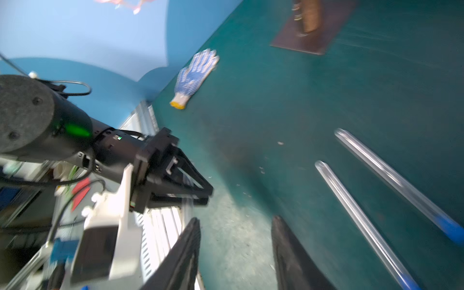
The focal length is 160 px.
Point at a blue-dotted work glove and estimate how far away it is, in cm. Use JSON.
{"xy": [192, 76], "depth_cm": 56.7}
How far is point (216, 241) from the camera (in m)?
0.308
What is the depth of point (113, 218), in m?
0.149
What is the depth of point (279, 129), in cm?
33.3
